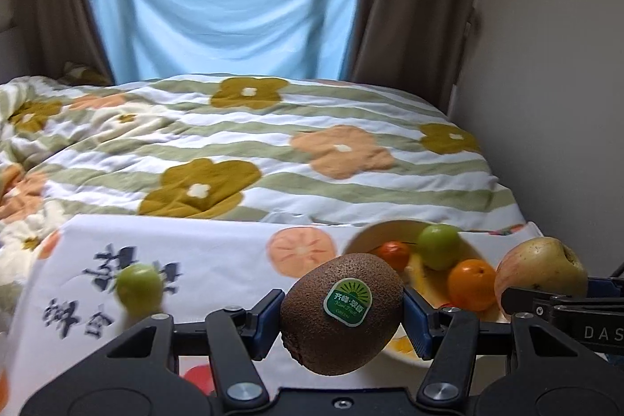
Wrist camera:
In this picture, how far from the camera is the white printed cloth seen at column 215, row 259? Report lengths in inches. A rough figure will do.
14in
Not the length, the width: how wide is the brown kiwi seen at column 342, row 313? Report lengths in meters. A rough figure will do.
0.05m
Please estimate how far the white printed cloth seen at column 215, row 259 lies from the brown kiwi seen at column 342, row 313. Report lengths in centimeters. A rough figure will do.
27cm
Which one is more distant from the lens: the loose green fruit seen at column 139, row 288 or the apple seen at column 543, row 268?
the loose green fruit
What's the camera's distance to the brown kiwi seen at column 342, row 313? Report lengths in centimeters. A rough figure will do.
12cm
